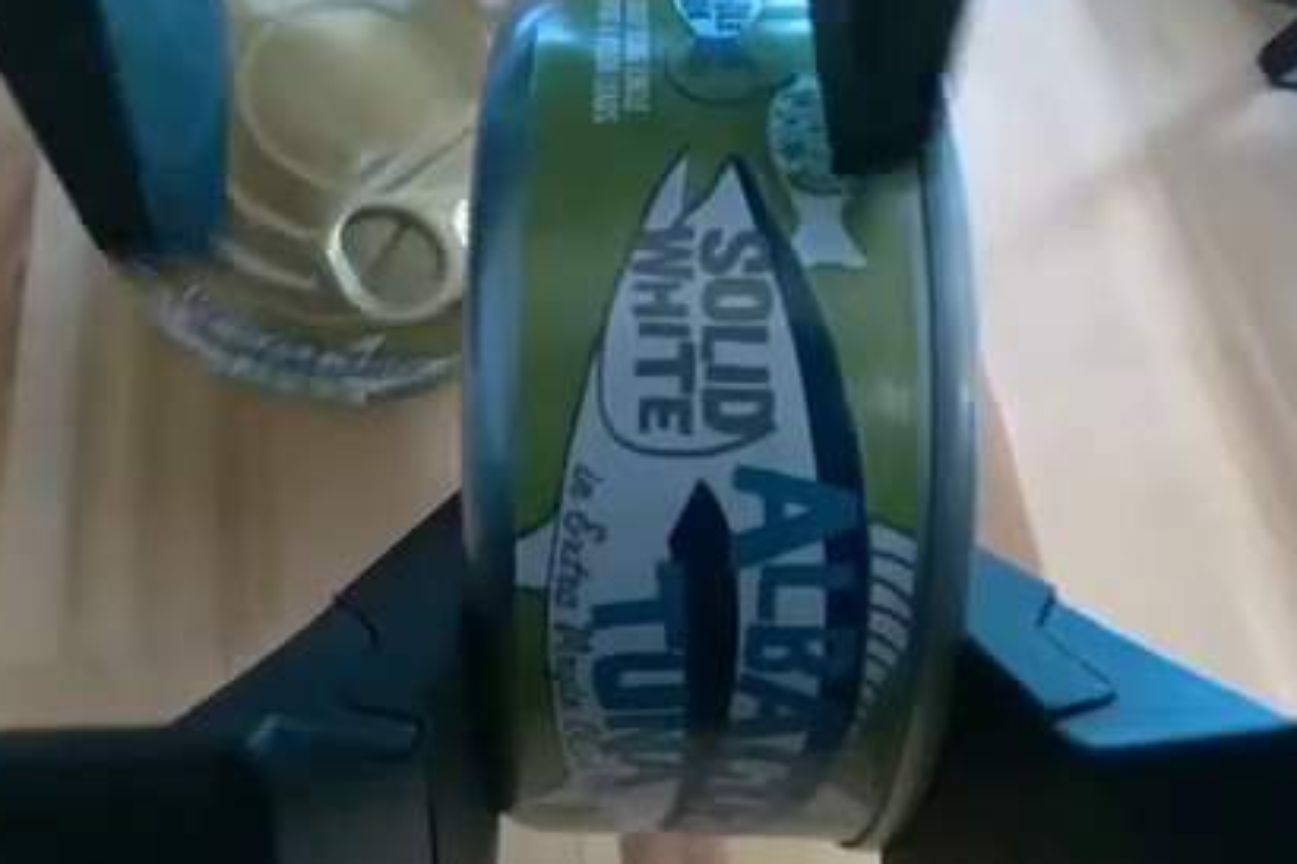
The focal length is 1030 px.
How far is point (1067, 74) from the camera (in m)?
0.25
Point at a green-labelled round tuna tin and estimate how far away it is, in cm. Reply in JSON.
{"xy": [722, 444], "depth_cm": 6.6}
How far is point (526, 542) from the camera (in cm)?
6.8
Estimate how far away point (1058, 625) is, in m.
0.07
